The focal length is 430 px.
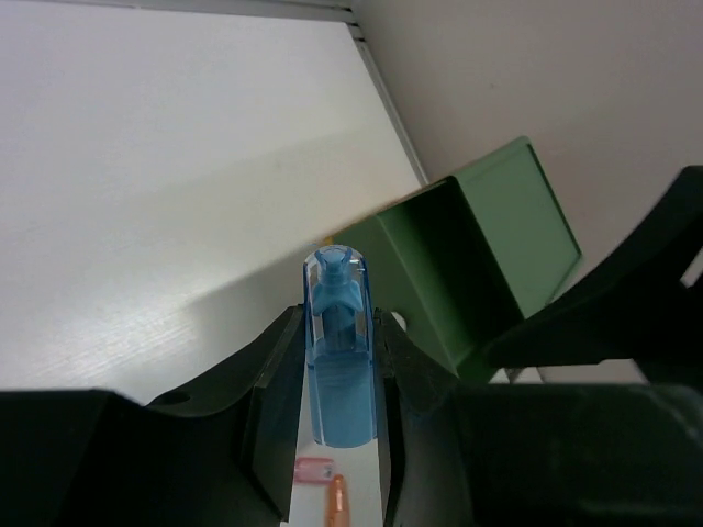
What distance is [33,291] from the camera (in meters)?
0.35

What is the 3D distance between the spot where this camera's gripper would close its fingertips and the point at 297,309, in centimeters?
1.5

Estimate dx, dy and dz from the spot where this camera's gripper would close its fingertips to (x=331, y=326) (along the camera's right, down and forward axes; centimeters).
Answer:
(-0.2, 0.3, 0.1)

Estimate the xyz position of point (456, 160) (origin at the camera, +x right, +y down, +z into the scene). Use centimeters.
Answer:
(18.7, -19.2, 79.8)

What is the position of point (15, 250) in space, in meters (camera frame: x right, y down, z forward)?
(-0.284, -0.011, 0.356)

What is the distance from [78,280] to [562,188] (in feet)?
2.22

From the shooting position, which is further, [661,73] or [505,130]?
[505,130]

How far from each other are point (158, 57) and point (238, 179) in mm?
162

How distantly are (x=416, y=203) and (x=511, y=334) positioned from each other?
27.9 centimetres

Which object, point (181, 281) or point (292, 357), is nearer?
point (292, 357)

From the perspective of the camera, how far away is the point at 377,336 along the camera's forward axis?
11.4 cm

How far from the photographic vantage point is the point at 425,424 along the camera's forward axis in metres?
0.04

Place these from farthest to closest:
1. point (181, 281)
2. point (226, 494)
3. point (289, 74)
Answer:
point (289, 74) > point (181, 281) > point (226, 494)

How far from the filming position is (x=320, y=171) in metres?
0.61

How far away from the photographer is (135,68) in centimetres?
46.6

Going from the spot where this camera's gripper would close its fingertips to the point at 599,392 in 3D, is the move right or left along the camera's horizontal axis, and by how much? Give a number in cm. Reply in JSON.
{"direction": "right", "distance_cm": 2.6}

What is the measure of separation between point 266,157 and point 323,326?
1.453ft

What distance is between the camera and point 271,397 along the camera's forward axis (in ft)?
0.28

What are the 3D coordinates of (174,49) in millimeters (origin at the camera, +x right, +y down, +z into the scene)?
(-215, -253, 504)

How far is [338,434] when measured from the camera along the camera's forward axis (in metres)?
0.16

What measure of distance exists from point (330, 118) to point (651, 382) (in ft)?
1.81

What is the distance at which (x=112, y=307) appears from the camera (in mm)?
391

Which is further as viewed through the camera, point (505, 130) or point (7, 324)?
point (505, 130)

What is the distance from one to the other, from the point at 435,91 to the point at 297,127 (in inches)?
12.22

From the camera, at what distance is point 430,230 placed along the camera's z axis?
1.542 feet

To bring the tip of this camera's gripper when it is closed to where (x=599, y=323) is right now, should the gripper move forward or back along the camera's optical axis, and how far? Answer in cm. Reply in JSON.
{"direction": "forward", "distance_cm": 5.2}

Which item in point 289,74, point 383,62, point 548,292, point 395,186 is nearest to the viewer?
point 548,292
